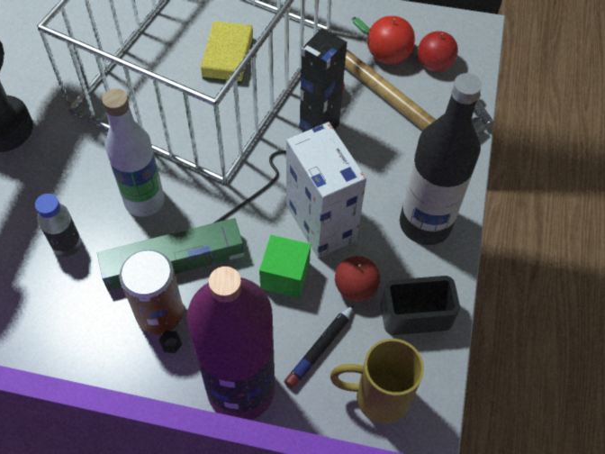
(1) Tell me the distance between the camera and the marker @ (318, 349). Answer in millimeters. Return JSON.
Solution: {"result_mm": 1023}
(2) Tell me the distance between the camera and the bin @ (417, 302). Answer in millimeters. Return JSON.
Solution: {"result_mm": 1073}
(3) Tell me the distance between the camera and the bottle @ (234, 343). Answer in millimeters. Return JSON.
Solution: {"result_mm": 781}
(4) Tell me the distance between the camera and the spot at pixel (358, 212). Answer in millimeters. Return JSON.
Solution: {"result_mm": 1050}
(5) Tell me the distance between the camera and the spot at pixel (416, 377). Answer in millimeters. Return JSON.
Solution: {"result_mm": 944}
